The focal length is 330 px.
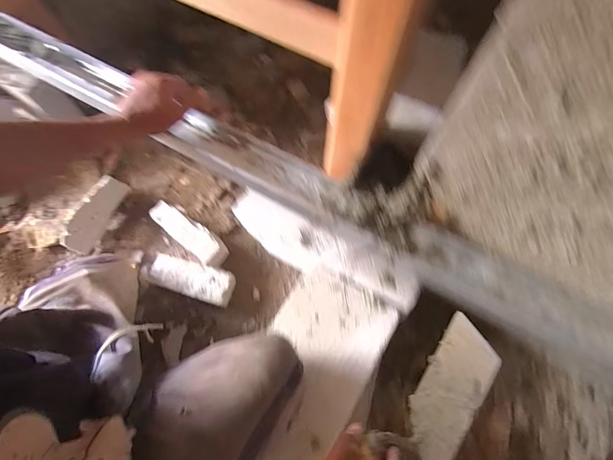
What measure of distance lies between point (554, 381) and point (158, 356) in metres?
0.835

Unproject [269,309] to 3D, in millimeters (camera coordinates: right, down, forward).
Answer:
(-85, 185, 753)

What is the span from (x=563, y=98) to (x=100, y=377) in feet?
1.940

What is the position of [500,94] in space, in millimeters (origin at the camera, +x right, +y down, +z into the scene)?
(164, -115, 276)

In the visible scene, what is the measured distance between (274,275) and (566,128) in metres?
0.620

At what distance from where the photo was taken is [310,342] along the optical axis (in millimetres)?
592

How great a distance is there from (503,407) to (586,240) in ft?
1.671

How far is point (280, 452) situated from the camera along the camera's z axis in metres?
0.546

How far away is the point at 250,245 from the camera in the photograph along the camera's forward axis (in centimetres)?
79.1

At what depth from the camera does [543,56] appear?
236 mm

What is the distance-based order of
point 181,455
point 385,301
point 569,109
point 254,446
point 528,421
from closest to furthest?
point 569,109, point 181,455, point 254,446, point 385,301, point 528,421

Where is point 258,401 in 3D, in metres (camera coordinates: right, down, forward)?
(-0.065, 0.232, 0.440)

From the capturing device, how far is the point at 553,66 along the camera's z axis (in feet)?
0.779

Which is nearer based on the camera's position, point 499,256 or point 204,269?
point 499,256

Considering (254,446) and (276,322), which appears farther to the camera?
(276,322)

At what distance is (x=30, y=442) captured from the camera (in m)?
0.259

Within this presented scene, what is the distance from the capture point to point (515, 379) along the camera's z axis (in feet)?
2.278

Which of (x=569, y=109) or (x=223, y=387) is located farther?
(x=223, y=387)

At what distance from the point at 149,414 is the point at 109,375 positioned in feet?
0.268

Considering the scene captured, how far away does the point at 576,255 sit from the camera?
1.253 ft

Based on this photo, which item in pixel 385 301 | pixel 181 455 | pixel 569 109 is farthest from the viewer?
pixel 385 301

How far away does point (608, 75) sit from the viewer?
0.223 m

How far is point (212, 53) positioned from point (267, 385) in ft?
2.981
